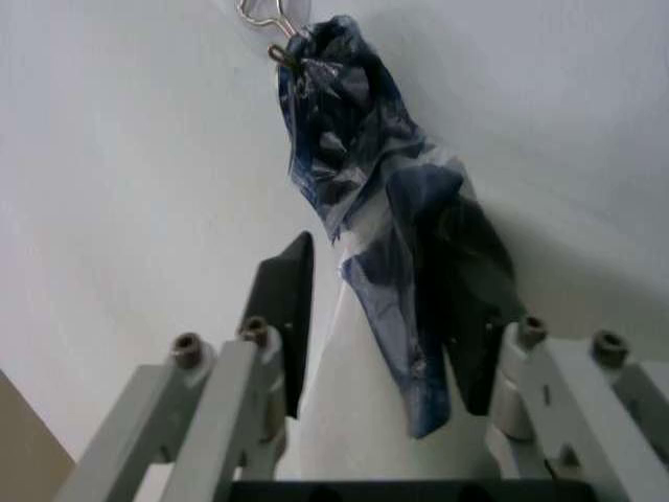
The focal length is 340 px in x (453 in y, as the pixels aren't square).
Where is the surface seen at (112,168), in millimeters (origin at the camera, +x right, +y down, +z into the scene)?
(-154, -44, 235)

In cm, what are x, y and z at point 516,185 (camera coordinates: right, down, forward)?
(6.8, -1.9, 12.5)

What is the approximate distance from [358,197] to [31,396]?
76.1 centimetres

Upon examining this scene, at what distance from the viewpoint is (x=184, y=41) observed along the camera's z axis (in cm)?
16.9

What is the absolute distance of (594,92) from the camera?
10.7cm

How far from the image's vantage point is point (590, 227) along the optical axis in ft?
0.39

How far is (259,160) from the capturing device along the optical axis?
175 millimetres

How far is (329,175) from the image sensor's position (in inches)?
4.86

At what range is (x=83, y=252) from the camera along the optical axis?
30.0cm

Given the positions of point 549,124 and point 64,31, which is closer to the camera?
point 549,124

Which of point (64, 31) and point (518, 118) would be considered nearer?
point (518, 118)

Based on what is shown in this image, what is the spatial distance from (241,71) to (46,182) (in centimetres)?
23.1

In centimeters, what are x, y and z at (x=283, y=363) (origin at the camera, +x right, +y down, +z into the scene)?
(-1.3, 2.3, 9.4)

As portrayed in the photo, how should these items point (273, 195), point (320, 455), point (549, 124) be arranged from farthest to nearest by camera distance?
point (320, 455)
point (273, 195)
point (549, 124)

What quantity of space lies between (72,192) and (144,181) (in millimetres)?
95

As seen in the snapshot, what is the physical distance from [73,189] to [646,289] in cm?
35.1

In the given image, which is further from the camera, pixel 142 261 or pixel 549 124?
pixel 142 261

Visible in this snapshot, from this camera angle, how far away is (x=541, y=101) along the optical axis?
0.11 meters

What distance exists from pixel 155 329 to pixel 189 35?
0.665ft

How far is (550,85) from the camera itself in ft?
0.36

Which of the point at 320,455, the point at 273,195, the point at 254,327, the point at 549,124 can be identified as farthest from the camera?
the point at 320,455

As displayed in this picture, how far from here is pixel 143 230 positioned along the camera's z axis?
9.67 inches

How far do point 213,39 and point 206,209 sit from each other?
0.08 metres
